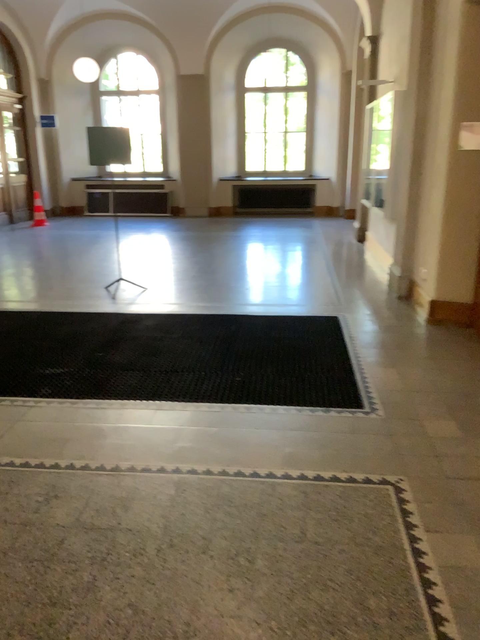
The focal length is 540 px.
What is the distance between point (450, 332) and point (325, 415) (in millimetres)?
2018

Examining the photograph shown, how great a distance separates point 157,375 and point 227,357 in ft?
1.93

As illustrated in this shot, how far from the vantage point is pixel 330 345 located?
4379 mm

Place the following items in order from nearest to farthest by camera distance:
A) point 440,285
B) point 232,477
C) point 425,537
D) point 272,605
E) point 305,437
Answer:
point 272,605, point 425,537, point 232,477, point 305,437, point 440,285

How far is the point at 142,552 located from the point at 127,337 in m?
2.58

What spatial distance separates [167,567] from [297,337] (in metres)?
2.71

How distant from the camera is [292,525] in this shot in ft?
7.56

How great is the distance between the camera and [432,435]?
9.87 ft

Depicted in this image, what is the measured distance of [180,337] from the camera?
14.9 feet

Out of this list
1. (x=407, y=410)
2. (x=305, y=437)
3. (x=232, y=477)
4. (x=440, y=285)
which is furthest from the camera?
(x=440, y=285)

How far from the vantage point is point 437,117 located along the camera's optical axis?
4.74 m

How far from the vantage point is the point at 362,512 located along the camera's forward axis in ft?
7.77

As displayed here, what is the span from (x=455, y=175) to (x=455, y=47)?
1.02m

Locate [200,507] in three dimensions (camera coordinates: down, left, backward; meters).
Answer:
(0.88, 0.18, -2.42)

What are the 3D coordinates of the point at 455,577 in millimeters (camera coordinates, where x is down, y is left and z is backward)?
(998, -815, -2023)

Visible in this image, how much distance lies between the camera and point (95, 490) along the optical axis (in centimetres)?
255

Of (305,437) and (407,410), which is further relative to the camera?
(407,410)

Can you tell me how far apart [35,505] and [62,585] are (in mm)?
557

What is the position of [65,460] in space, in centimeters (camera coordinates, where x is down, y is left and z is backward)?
(76, 90, -279)

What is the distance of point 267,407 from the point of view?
3.34 meters

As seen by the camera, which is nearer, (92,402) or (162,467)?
(162,467)

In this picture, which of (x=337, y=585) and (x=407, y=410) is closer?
(x=337, y=585)

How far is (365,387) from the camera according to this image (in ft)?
11.8
